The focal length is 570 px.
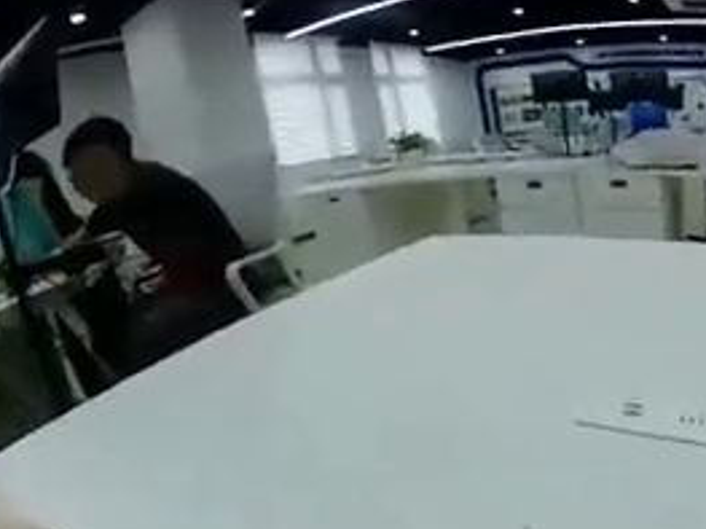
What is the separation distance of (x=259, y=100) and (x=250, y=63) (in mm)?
342

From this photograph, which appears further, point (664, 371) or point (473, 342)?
point (473, 342)

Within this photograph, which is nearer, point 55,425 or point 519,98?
point 55,425

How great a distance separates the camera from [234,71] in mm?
4416

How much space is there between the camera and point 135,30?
4.139 meters

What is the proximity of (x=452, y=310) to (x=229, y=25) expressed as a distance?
4.425 m

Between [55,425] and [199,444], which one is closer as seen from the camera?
[199,444]

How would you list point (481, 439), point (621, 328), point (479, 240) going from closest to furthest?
1. point (481, 439)
2. point (621, 328)
3. point (479, 240)

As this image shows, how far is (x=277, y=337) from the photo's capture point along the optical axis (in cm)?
61.5

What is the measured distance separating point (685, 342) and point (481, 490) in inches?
10.52

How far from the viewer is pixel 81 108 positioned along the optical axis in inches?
176.10

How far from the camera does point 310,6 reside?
5.312 meters

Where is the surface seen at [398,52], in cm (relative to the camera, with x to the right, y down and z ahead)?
(54.2, -262.7, 657.5)

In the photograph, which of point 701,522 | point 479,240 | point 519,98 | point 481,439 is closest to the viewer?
point 701,522

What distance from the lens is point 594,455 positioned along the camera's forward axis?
0.943 feet

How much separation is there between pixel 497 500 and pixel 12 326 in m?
1.824

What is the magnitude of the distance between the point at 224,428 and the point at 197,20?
438.8 cm

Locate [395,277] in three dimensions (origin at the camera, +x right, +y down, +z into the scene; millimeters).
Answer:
(59, 18, 789)

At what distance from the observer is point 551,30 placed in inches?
237.30

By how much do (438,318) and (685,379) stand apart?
0.890ft

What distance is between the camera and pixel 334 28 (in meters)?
6.321

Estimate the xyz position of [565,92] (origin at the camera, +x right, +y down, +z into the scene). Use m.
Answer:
(2.103, -1.878, 5.380)

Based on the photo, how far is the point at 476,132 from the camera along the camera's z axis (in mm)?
6730
